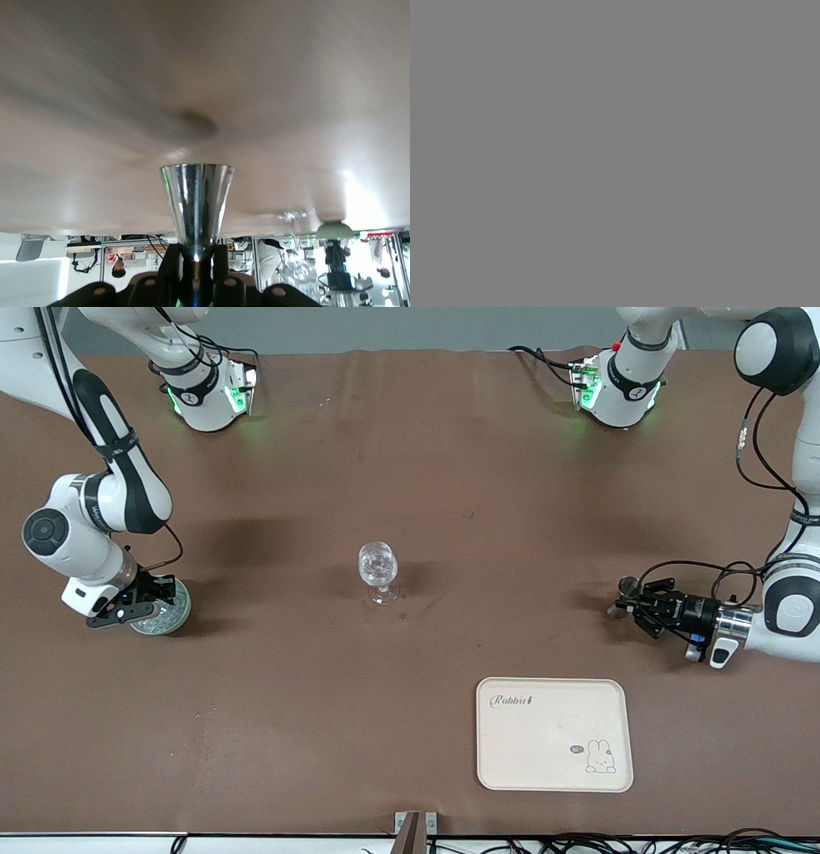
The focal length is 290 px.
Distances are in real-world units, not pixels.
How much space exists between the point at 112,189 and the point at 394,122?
252mm

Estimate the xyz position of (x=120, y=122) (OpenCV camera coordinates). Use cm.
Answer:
(-4.2, -1.5, 14.6)

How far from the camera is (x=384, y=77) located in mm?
116

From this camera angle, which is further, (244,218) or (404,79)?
(244,218)

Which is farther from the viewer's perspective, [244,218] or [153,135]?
[244,218]

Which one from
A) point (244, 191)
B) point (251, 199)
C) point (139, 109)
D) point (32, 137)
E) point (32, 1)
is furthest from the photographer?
point (251, 199)

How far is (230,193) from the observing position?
1.149 feet

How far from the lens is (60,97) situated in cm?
12.0

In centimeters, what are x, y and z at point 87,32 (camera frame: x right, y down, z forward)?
(-3.5, -3.6, 8.6)

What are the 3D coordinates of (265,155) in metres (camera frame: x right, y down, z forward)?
(0.044, 0.001, 0.207)

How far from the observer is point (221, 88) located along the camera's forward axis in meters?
0.119

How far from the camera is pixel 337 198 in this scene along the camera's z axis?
419mm

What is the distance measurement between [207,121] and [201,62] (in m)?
0.050

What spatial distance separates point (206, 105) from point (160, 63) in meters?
0.036

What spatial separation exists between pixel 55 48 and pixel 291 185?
27.6 centimetres

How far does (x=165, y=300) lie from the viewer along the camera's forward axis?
0.114 m

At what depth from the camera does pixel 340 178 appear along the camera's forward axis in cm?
29.6

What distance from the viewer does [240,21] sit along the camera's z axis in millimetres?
85

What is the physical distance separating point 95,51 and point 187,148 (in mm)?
100

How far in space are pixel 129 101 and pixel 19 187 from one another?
0.202m

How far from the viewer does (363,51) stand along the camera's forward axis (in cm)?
10.0

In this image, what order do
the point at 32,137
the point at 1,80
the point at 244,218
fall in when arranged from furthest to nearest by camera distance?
1. the point at 244,218
2. the point at 32,137
3. the point at 1,80

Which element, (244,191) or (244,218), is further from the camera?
(244,218)
